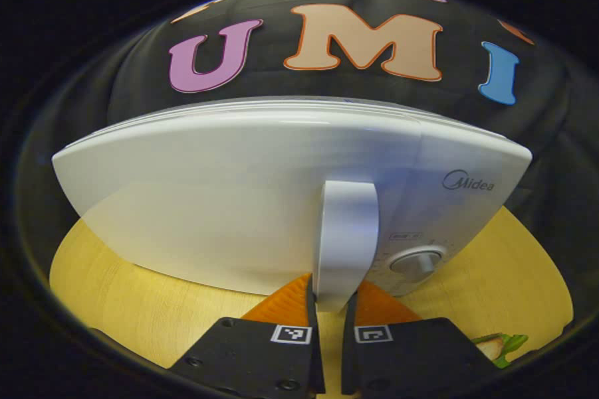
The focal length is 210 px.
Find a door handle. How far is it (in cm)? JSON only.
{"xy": [345, 239], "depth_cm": 8.5}
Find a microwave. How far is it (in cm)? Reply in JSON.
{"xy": [225, 186], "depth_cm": 10.2}
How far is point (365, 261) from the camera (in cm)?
8.8
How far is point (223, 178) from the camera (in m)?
0.099
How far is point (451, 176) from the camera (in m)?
0.099
